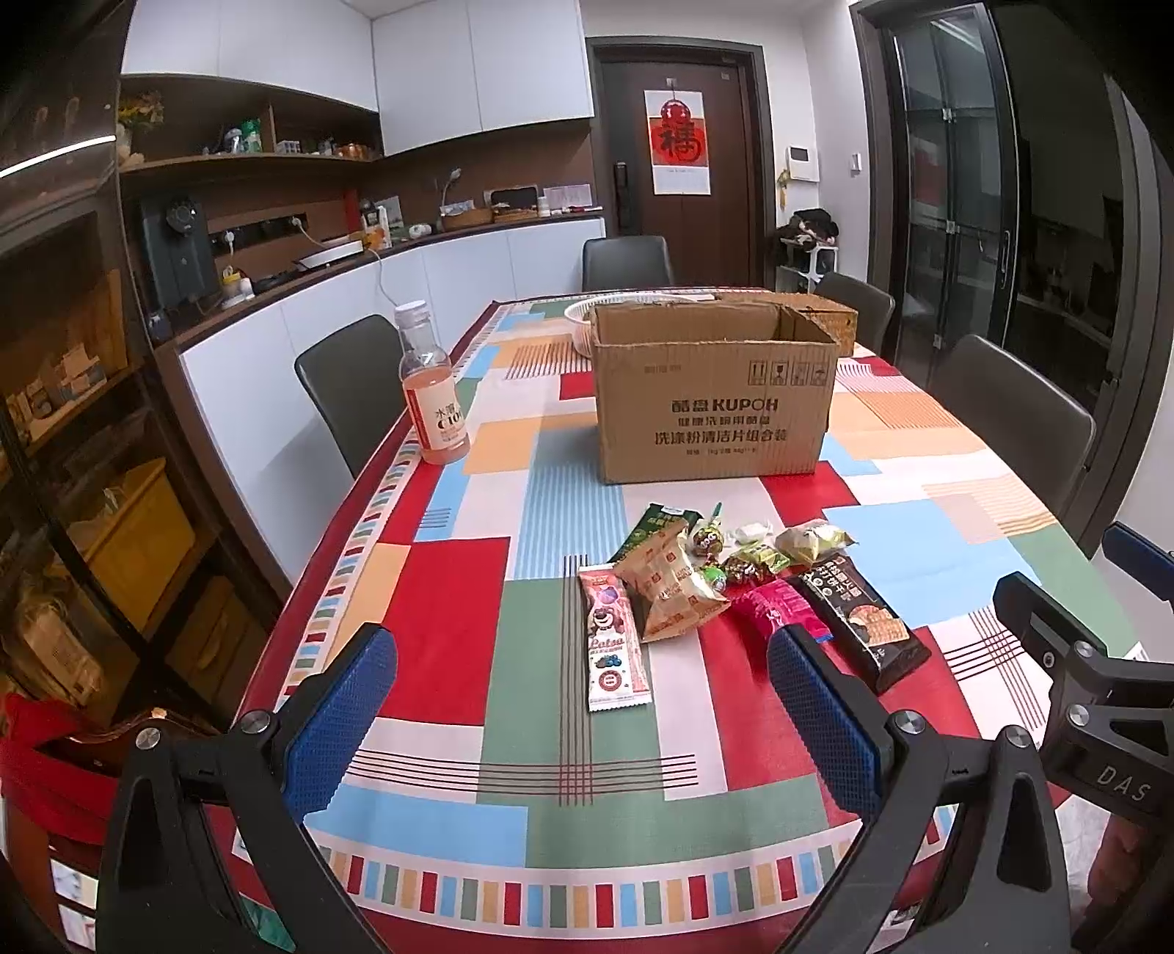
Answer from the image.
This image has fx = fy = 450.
Would the pink Lotso snack packet seen at (617,680) go between two walls 0.02 meters apart? Return a boolean. False
Using depth, how far is the cardboard box seen at (703,389) from the pink Lotso snack packet seen at (617,680) (metres)? Roughly is fine. ~0.26 meters
Of the two, the green packet seen at (658,511) and the pink Lotso snack packet seen at (617,680), which is closest to the camera? The pink Lotso snack packet
